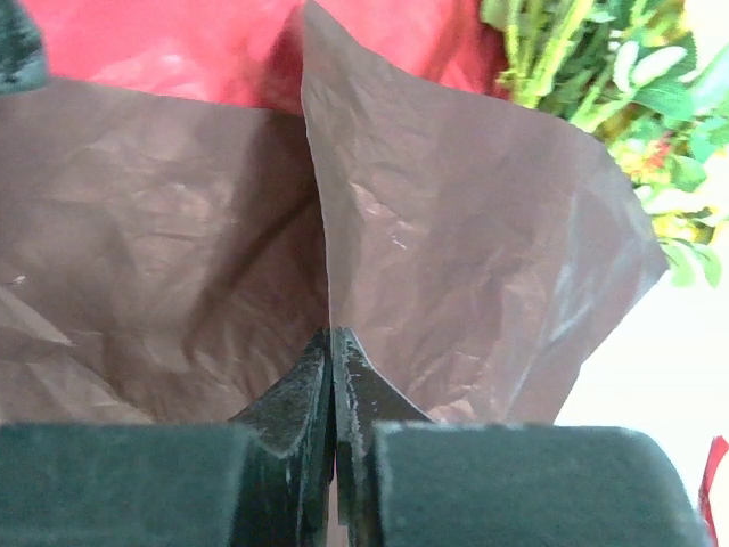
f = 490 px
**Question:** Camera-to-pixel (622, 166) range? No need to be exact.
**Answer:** About 13 inches.

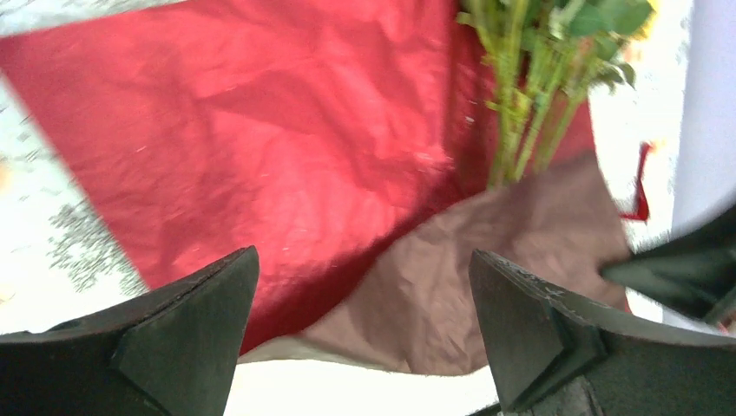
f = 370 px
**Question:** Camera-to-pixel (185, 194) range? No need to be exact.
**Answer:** About 9 inches.

